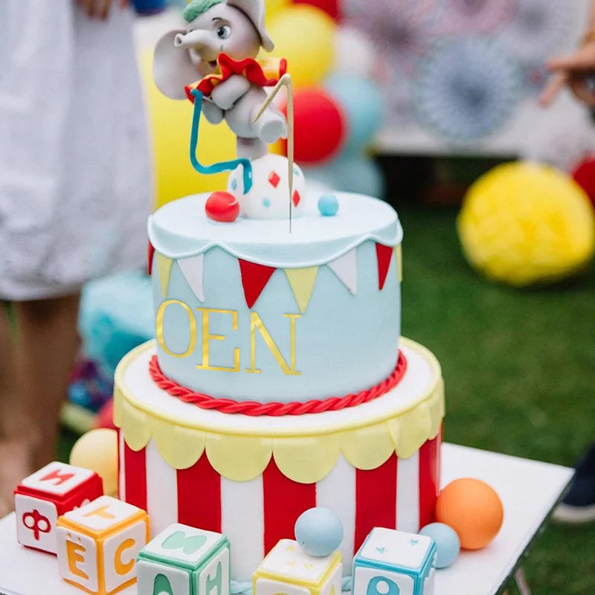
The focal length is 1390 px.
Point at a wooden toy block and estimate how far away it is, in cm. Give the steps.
Location: (51, 501)
Edge pixels: (17, 538), (82, 468)
Size in pixels = √((82 - 17)² + (538 - 468)²) = 96 px
Physical size ≈ 6.1 cm
Distance = focal length × physical size / size in pixels = 1390 × 6.1 / 96 = 88.3 cm
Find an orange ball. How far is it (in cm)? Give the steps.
Location: (471, 512)
Edge pixels: (450, 483), (491, 540)
Size in pixels = √((491 - 450)² + (540 - 483)²) = 70 px
Physical size ≈ 4.4 cm
Distance = focal length × physical size / size in pixels = 1390 × 4.4 / 70 = 87.4 cm
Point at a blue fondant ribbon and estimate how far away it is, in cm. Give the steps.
Location: (215, 165)
Edge pixels: (192, 91), (244, 193)
Size in pixels = √((244 - 192)² + (193 - 91)²) = 114 px
Physical size ≈ 7.1 cm
Distance = focal length × physical size / size in pixels = 1390 × 7.1 / 114 = 86.6 cm
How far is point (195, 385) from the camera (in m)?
0.854
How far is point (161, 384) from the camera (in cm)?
87.1
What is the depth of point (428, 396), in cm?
86.5
